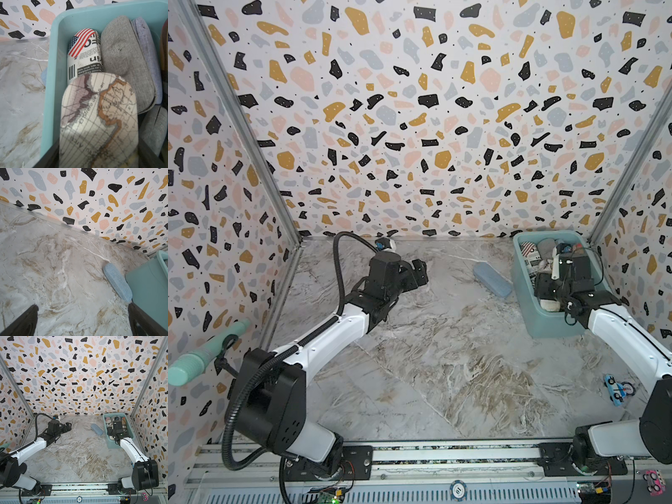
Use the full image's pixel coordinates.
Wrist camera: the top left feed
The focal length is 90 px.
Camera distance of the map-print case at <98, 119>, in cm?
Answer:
6.2 centimetres.
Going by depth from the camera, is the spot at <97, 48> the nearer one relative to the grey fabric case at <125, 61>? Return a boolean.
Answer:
False
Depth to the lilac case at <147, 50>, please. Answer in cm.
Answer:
13.4 centimetres.
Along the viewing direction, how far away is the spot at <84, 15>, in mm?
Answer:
180 millimetres.
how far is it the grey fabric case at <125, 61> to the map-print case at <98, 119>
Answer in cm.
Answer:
9.1 centimetres.
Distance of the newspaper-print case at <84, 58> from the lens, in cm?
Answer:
15.1 centimetres.
